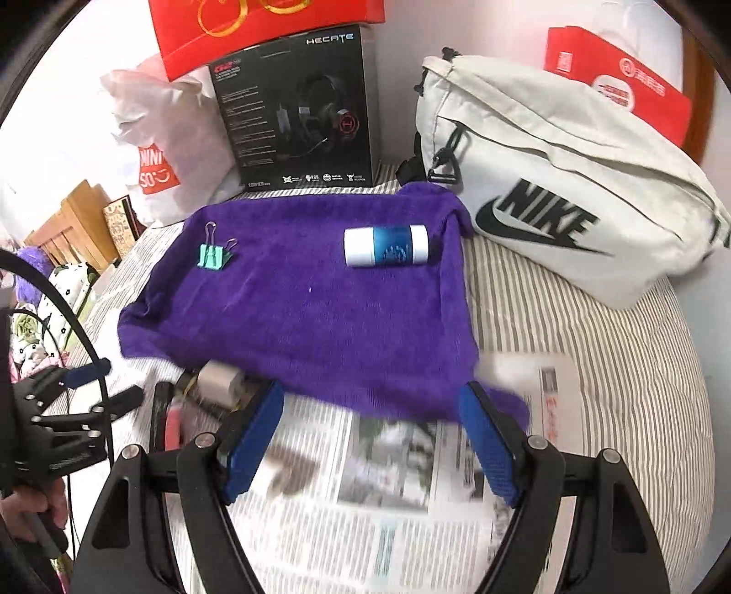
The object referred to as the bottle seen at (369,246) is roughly 7.5 cm long.
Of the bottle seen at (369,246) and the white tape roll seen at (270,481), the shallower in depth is the white tape roll.
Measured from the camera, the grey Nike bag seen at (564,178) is 18.4 cm away.
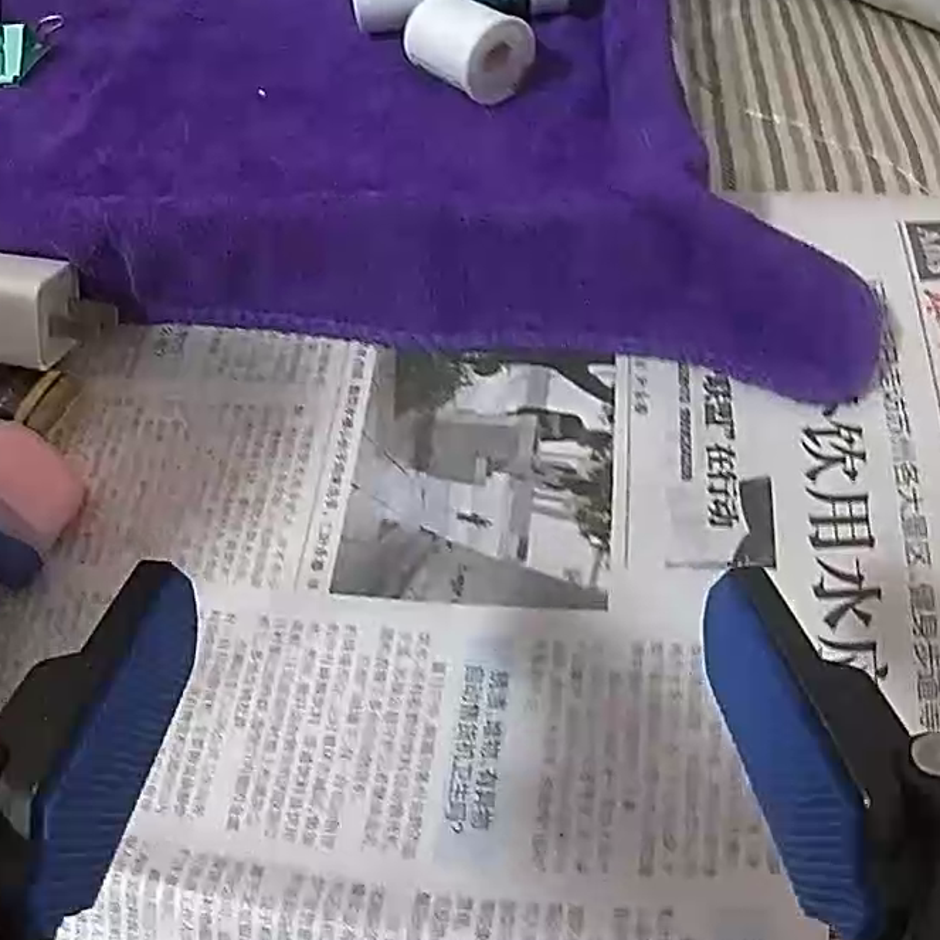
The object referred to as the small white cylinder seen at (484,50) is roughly 4.2 cm long.
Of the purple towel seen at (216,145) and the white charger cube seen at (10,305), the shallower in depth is the white charger cube.
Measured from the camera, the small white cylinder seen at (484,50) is 25.5 cm away.
